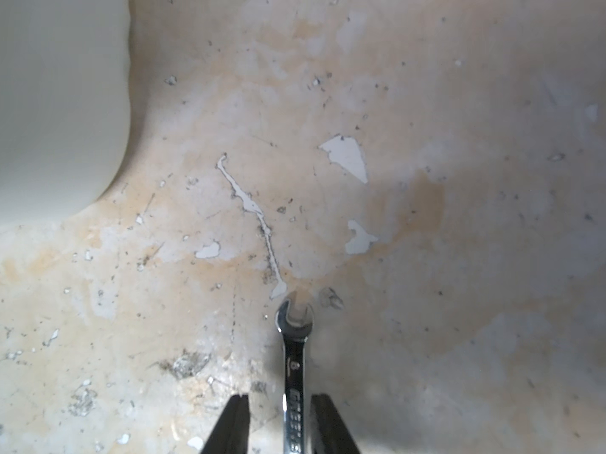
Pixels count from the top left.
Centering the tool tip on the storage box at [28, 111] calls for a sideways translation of 5 centimeters left.
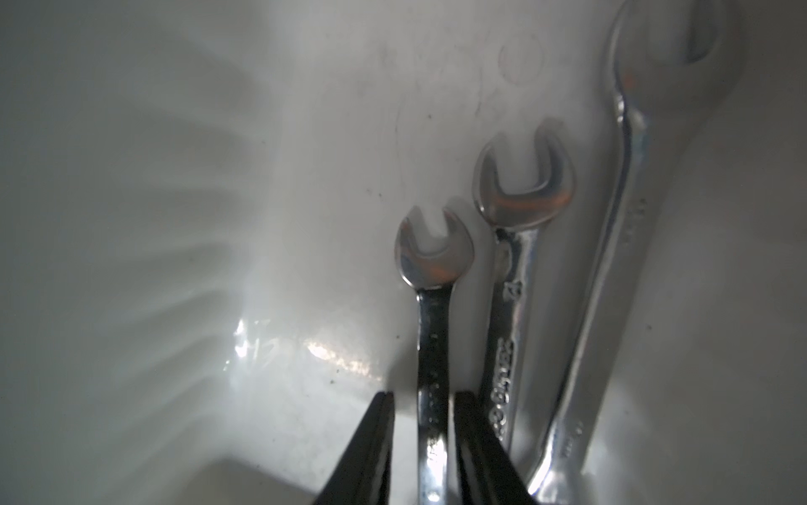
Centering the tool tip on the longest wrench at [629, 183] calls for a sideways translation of 6 centimeters right.
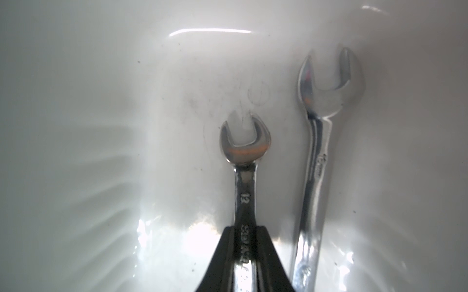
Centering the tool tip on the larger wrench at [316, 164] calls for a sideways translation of 4 centimeters right.
